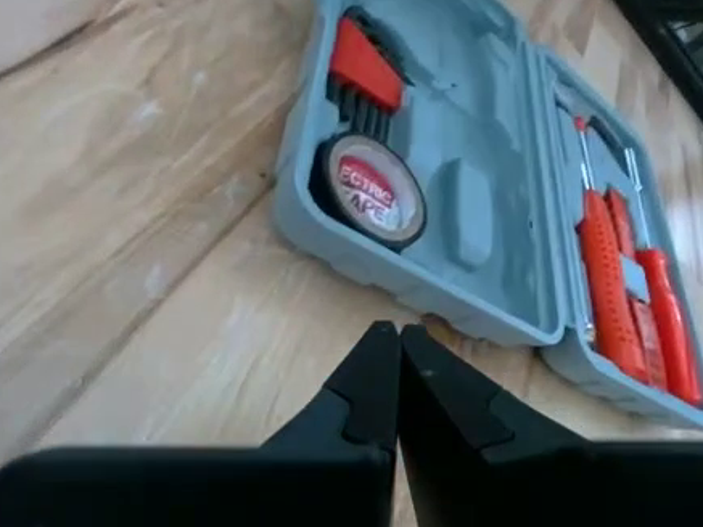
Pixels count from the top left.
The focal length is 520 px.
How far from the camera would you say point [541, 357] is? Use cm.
23.1 cm.
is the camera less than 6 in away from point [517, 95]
No.
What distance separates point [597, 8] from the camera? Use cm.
51.5 cm.
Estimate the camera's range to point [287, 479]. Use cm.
3.5 cm.
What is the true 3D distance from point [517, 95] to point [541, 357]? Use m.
0.141 m.
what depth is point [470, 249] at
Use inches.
8.2 in.
